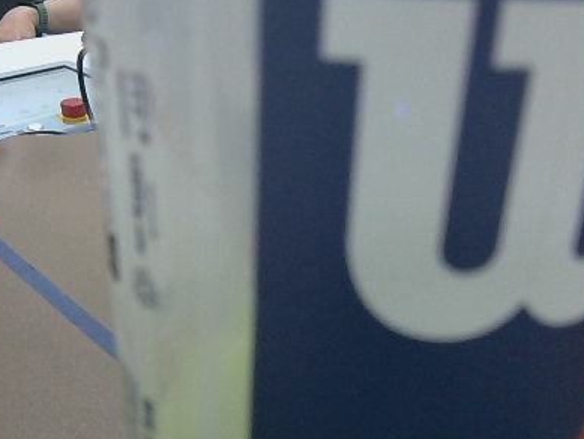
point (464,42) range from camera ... 11.2 cm
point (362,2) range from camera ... 11.4 cm
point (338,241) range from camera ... 12.3 cm
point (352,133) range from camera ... 11.8 cm
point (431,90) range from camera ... 11.4 cm
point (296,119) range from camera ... 12.0 cm
